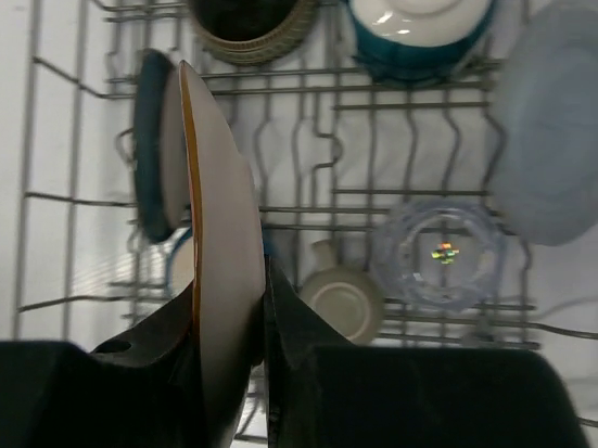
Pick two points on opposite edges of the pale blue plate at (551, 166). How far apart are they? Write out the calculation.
Physical size ≈ 14.8 cm
Edge pixels: (543, 7), (543, 244)
Apparent size = 244 - 7 = 237 px
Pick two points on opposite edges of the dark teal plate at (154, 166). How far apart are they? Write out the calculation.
Physical size ≈ 12.7 cm
Edge pixels: (153, 49), (163, 240)
Apparent size = sqrt((163 - 153)^2 + (240 - 49)^2) = 191 px
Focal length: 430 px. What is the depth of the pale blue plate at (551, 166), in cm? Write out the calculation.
Depth = focal length * physical size / apparent size = 430 * 14.8 / 237 = 26.9 cm
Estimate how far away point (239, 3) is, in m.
0.31
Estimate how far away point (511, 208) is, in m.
0.29
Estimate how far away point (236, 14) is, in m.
0.32
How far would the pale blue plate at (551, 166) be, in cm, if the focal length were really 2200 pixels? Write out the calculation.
Depth = focal length * physical size / apparent size = 2200 * 14.8 / 237 = 137.4 cm
